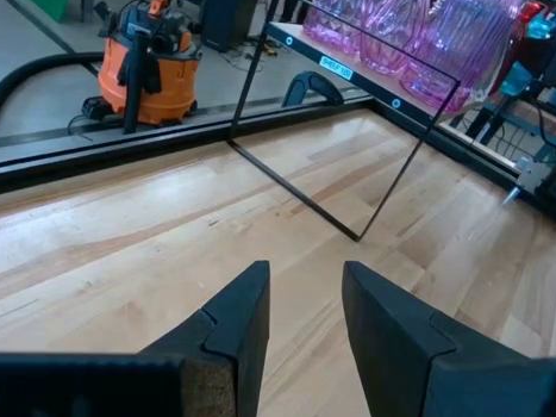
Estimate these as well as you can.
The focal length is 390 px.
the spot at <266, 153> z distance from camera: 19.3in
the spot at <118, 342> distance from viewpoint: 9.4in
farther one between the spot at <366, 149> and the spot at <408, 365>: the spot at <366, 149>
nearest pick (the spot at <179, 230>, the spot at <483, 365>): the spot at <483, 365>
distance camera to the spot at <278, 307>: 11.8in
